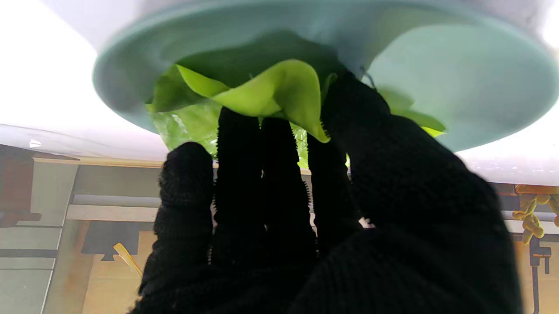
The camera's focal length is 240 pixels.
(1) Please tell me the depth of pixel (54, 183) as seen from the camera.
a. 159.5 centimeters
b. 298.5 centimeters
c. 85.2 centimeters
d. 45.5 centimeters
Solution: d
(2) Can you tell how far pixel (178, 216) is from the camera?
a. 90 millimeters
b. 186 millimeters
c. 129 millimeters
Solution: a
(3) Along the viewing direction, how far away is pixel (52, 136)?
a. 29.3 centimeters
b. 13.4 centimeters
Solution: a
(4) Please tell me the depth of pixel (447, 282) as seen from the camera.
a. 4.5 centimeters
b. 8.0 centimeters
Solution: a
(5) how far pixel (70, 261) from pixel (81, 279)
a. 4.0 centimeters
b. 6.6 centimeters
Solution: a
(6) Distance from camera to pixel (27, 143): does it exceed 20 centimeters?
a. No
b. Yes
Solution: b
